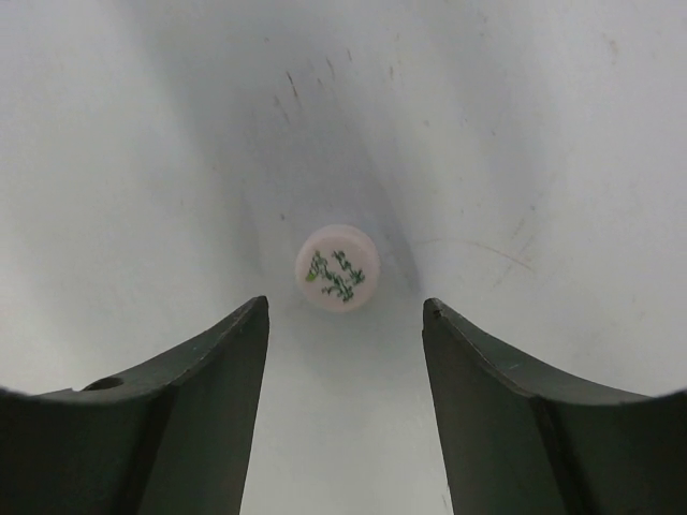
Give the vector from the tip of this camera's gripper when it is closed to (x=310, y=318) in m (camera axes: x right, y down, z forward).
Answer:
(-0.013, 0.006, 0.014)

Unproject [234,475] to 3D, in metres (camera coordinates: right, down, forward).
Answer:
(-0.029, 0.054, 0.104)

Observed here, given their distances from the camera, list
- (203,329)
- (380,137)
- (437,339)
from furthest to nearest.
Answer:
1. (203,329)
2. (380,137)
3. (437,339)

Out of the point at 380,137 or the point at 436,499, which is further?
the point at 436,499

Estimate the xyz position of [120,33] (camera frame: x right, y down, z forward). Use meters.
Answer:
(-0.079, -0.079, 0.144)

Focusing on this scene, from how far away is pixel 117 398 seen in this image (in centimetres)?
6.2

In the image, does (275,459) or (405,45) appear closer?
(405,45)

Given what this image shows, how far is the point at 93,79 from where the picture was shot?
14.8cm

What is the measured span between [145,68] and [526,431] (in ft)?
0.52

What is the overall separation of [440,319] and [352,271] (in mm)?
39

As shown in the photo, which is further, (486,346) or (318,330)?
(318,330)

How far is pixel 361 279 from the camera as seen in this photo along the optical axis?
148mm

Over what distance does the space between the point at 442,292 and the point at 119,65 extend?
0.14 meters

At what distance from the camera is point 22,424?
42mm

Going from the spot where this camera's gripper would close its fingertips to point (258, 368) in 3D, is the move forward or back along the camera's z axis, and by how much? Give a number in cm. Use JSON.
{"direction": "back", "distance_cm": 1.9}

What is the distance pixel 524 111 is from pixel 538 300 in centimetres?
6.8

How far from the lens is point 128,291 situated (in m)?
0.17

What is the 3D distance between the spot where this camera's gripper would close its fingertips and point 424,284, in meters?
0.03

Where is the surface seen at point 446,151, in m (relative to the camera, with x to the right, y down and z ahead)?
(0.034, -0.037, 0.145)

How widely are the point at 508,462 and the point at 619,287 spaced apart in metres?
0.11

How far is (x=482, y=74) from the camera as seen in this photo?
0.14m

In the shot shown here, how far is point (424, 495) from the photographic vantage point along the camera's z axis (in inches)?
7.10

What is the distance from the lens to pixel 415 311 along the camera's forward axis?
0.16m

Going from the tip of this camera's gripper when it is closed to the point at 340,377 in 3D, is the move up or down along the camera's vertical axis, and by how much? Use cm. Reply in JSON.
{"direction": "down", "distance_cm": 3.0}

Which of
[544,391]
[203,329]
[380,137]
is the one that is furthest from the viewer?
[203,329]

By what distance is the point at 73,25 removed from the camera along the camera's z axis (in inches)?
5.68

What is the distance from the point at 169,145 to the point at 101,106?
0.091 feet
